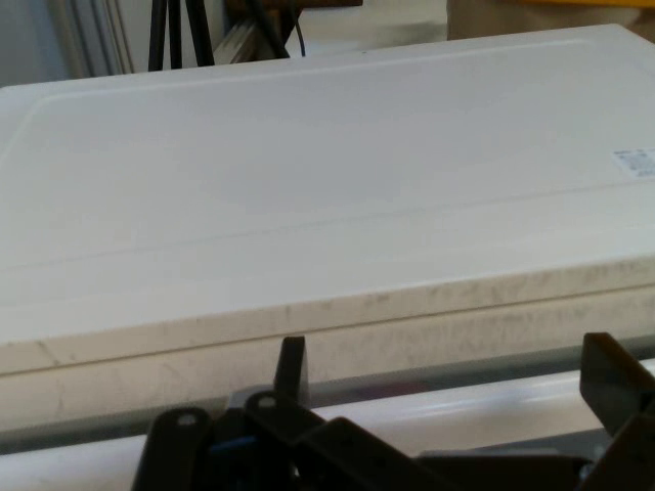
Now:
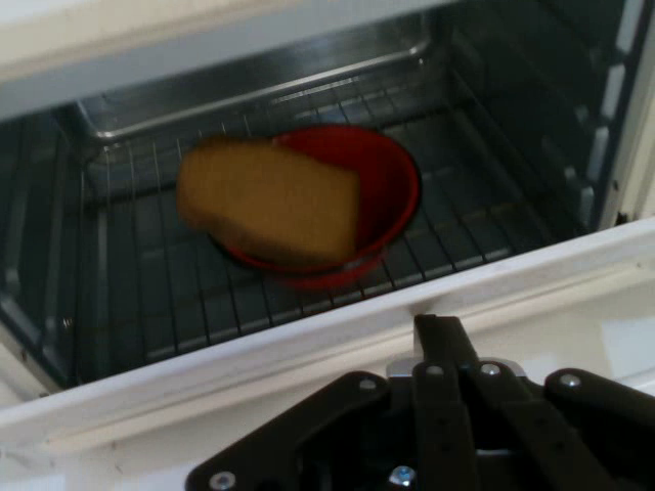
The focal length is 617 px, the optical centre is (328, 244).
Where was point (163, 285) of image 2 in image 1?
out of view
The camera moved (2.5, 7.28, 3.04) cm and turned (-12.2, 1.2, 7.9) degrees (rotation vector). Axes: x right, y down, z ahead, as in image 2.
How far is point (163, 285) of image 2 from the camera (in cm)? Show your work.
Same point in image 1: out of view, so can't triangulate
Depth ≈ 43.6 cm
